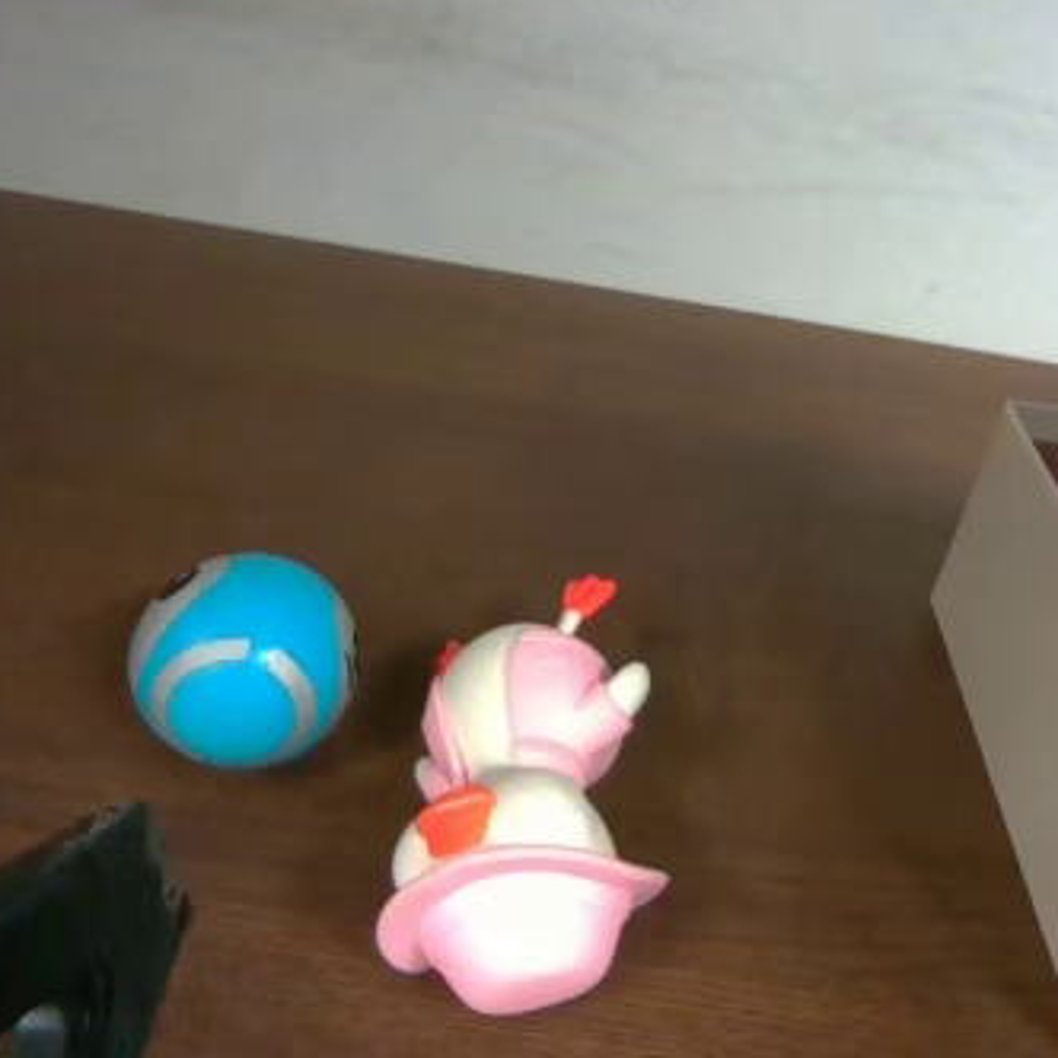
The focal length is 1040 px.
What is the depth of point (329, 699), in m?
0.28
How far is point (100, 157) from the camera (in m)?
0.60
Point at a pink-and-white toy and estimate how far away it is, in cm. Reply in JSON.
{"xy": [517, 897], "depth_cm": 22.7}
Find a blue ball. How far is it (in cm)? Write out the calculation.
Position in the image: (246, 632)
Opposite edges: (129, 659), (352, 659)
Apparent size = 352 - 129 = 223 px
Real size: about 5.6 cm
Distance = focal length * real size / apparent size = 1040 * 5.6 / 223 = 26.1 cm
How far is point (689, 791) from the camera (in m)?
0.32
